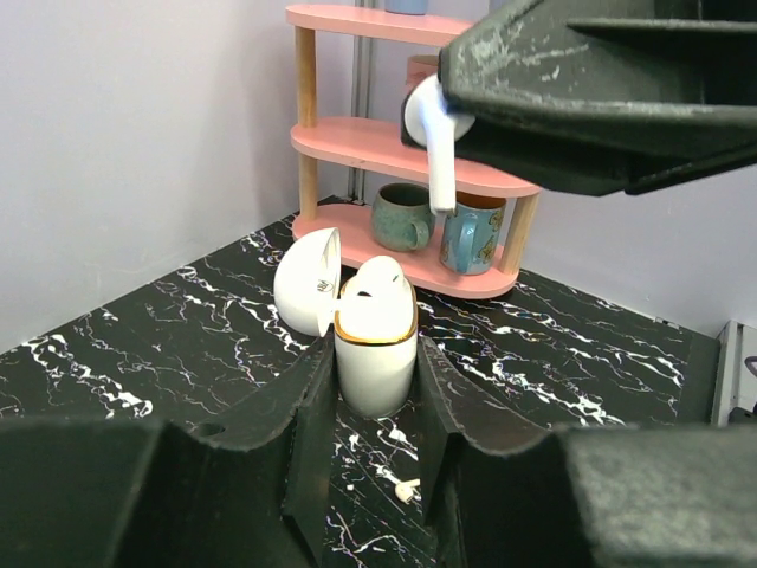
(1) To grab the small white earbud at (403, 490), do I steer left or right?
Solution: Right.
(2) How far to go forward till I'm level with the small white earbud at (403, 490)? I need it in mm.
Solution: Around 60 mm.
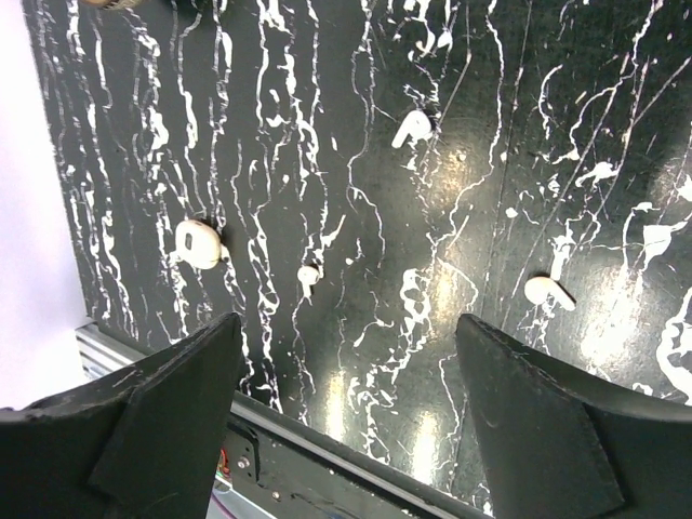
(3) To grab the white earbud at (416, 127), do I steer left or right?
Solution: Right.
(4) How far to go forward till I'm level with the white earbud at (416, 127)? I need it in mm.
Solution: Around 171 mm.
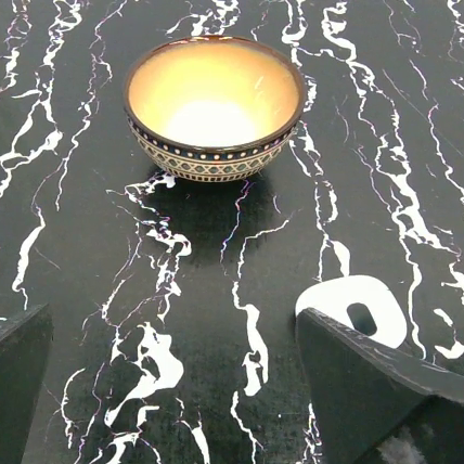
(5) To grab the brass-coloured bowl at (214, 103), do I steer left or right?
Solution: Right.
(6) How far to go forward till I'm level with the brass-coloured bowl at (214, 103)? I need it in mm.
Solution: Around 197 mm.
